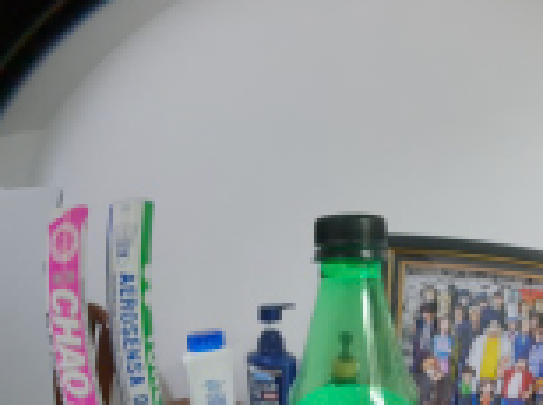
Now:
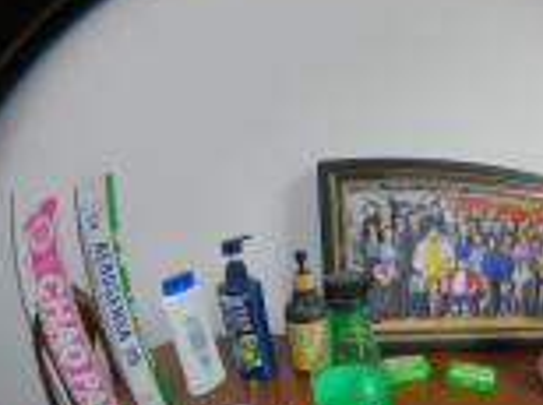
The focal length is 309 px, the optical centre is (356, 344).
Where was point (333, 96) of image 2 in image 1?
[397, 164]
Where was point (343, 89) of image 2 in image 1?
[409, 157]
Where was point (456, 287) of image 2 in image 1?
[511, 389]
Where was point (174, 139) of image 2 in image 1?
[229, 184]
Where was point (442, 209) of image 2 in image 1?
[505, 301]
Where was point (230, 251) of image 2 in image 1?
[268, 319]
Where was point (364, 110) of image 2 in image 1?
[429, 183]
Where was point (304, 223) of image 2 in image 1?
hidden
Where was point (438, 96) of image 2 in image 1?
[505, 173]
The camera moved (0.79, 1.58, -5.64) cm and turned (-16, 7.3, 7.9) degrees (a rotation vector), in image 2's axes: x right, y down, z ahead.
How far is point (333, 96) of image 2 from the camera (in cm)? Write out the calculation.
Match in image 1: (397, 164)
Lens distortion: too large to triangulate
Estimated depth ~ 43.2 cm
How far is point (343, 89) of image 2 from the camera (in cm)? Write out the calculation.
Match in image 1: (409, 157)
Lens distortion: too large to triangulate
Estimated depth ~ 42.4 cm
